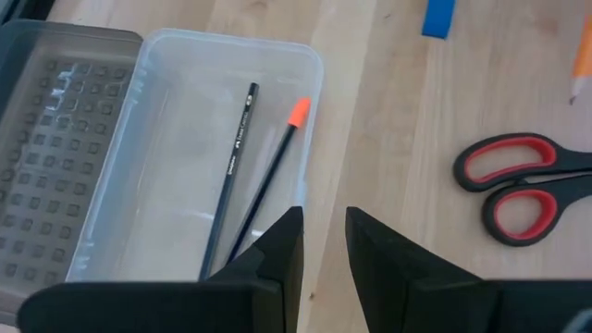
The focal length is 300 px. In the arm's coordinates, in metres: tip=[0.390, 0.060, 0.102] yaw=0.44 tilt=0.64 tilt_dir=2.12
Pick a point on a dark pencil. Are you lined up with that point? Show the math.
Dark pencil: at (253, 89)
Where the gripper would land if it went straight down: (325, 238)
Gap right in the image ≈ -0.053 m
Gap up in the image ≈ 0.112 m
Image right, in the arm's axes = (cos(yaw), sin(yaw)) = (cos(0.44), sin(0.44)) = (0.905, 0.426)
Image up, in the arm's axes = (-sin(yaw), cos(yaw)) = (-0.426, 0.905)
Move = gap right × image right + gap up × image up = -0.053 × (0.905, 0.426) + 0.112 × (-0.426, 0.905) = (-0.096, 0.079) m
Target = tip + move = (0.390, 0.060) + (-0.096, 0.079) = (0.294, 0.139) m
Distance to move = √((-0.096)² + 0.079²) = 0.124 m
Lined up (within 0.02 m)? 0.124 ≥ 0.02, so no
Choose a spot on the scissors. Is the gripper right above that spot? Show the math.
Scissors: at (558, 192)
Where the gripper would land if it went straight down: (325, 238)
Gap right in the image ≈ 0.153 m
Gap up in the image ≈ 0.027 m
Image right, in the arm's axes = (cos(yaw), sin(yaw)) = (cos(0.44), sin(0.44)) = (0.905, 0.426)
Image up, in the arm's axes = (-sin(yaw), cos(yaw)) = (-0.426, 0.905)
Move = gap right × image right + gap up × image up = 0.153 × (0.905, 0.426) + 0.027 × (-0.426, 0.905) = (0.127, 0.090) m
Target = tip + move = (0.390, 0.060) + (0.127, 0.090) = (0.517, 0.150) m
Distance to move = √(0.127² + 0.090²) = 0.156 m
Lined up (within 0.02 m)? 0.156 ≥ 0.02, so no
